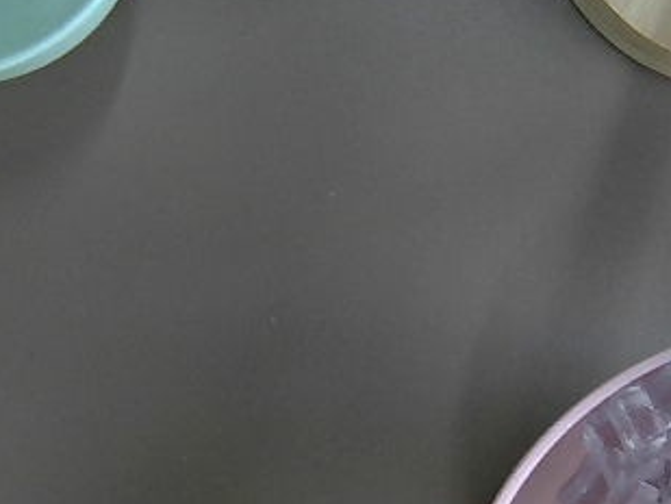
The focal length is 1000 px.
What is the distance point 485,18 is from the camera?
38.5 centimetres

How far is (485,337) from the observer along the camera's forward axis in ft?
1.215

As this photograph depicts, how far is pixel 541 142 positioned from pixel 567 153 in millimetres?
11

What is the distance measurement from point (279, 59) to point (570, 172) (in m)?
0.116

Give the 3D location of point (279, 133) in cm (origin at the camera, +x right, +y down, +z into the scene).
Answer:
(-2.1, -4.3, 38.0)

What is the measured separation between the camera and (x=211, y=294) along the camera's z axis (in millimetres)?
373

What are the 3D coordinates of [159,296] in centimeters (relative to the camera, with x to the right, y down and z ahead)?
(-6.4, 1.7, 37.3)

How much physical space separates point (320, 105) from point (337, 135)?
0.043 feet

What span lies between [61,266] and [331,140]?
0.357 feet

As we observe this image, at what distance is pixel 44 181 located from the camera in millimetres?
378

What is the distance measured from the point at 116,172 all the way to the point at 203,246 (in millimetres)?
42

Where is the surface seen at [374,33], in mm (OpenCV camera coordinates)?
(15, -81, 384)

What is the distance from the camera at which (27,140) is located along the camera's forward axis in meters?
0.380

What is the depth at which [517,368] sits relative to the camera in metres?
0.369

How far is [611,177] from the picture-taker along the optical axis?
0.377 metres

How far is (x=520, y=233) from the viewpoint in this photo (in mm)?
375

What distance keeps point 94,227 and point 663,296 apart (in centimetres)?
21.3

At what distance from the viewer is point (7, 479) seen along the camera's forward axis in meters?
0.365
